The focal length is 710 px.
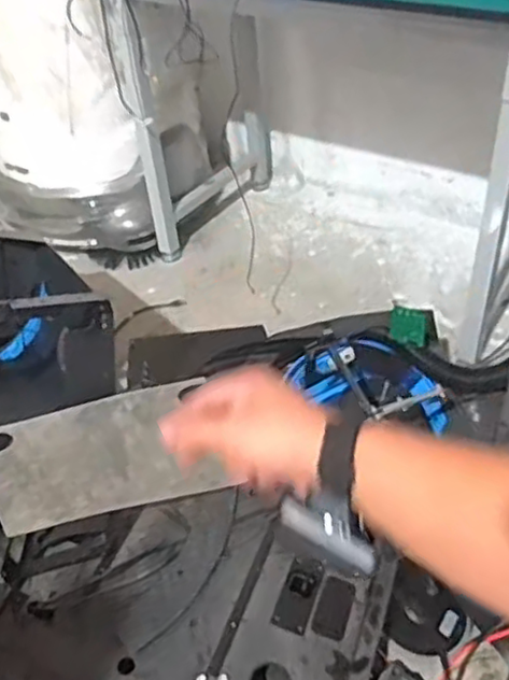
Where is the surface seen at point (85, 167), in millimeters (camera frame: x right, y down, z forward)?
(-412, -424, 1732)

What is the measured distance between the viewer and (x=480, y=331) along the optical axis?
1.48 metres

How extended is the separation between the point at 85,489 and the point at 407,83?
131.9cm

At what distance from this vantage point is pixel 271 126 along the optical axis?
80.05 inches

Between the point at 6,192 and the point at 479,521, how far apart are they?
5.556 ft

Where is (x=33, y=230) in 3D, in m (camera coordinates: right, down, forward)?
(-0.572, -0.286, 1.851)

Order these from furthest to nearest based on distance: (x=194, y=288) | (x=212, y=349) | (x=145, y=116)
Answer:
1. (x=194, y=288)
2. (x=145, y=116)
3. (x=212, y=349)

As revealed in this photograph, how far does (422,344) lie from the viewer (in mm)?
1204

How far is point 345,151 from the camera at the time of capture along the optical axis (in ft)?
6.47

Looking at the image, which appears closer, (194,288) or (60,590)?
(60,590)

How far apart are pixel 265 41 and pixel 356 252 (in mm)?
616

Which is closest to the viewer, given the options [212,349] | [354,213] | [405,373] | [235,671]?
[235,671]

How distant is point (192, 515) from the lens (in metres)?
0.98

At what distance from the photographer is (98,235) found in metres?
1.82

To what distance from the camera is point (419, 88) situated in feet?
5.77

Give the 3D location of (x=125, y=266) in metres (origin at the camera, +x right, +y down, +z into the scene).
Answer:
(-0.332, -0.192, 1.838)

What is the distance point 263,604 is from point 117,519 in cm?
21.3

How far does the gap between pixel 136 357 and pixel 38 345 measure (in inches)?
7.51

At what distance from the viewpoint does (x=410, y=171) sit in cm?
191.3

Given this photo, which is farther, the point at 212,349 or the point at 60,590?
the point at 212,349

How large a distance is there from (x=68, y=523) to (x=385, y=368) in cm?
56.6

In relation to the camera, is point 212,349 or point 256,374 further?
point 212,349

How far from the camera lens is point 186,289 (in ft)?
5.85
